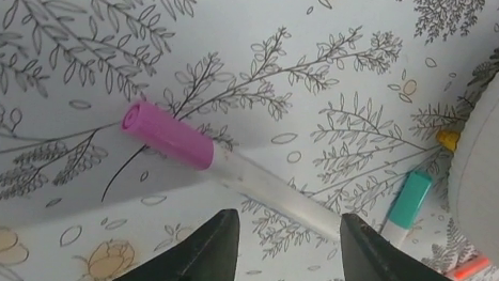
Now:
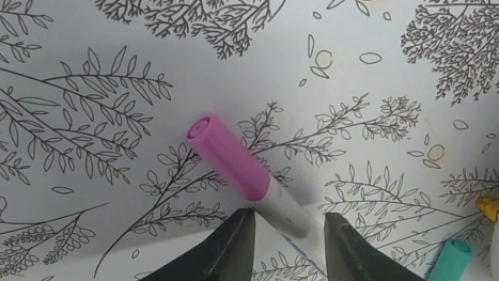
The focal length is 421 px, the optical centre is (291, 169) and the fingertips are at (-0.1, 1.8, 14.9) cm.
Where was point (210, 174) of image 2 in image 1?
[221, 95]
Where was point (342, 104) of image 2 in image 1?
[340, 34]
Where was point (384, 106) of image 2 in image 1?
[373, 39]
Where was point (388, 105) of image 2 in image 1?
[376, 39]
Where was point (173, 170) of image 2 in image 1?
[188, 89]
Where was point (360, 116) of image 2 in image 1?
[353, 48]
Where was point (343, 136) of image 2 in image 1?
[338, 65]
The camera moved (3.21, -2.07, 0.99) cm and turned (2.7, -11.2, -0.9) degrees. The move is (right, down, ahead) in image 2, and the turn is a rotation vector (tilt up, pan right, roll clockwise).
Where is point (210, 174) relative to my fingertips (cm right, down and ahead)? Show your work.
Match in image 1: (221, 95)
Lens distortion: small
With the camera's turn undone = (221, 95) rotated by (-2.7, 11.2, 0.9) degrees = (305, 116)
Disparity in x = 305 − 210 = 95 px
Pixels from centre = 305 − 291 = 14 px
Depth = (focal length × move right − pixels from centre × move ahead) / disparity = (421 × 3.21 − 14 × 0.99) / 95 = (1351.41 − 13.86) / 95 = 1337.55 / 95 = 14.1 cm
Right of the camera = (x − centre x) × depth / focal length = (210 − 291) × 14.1 / 421 = -2.7 cm
Down from the camera = (y − centre y) × depth / focal length = (174 − 169) × 14.1 / 421 = 0.2 cm
Offset = (right, down, depth) − fingertips = (-2.7, 0.2, 14.1) − (-0.1, 1.8, 14.9) = (-2.6, -1.6, -0.8) cm
Between the fingers? maybe
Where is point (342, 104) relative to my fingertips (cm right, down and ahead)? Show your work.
Match in image 1: (340, 34)
Lens distortion: small
With the camera's turn undone = (340, 34) rotated by (-2.7, 11.2, 0.9) degrees = (427, 52)
Disparity in x = 427 − 342 = 85 px
Pixels from centre = 427 − 291 = 136 px
Depth = (focal length × move right − pixels from centre × move ahead) / disparity = (421 × 3.21 − 136 × 0.99) / 85 = (1351.41 − 134.64) / 85 = 1216.77 / 85 = 14.3 cm
Right of the camera = (x − centre x) × depth / focal length = (342 − 291) × 14.3 / 421 = 1.7 cm
Down from the camera = (y − centre y) × depth / focal length = (104 − 169) × 14.3 / 421 = -2.2 cm
Offset = (right, down, depth) − fingertips = (1.7, -2.2, 14.3) − (-0.1, 1.8, 14.9) = (1.8, -4.0, -0.6) cm
Between the fingers? no
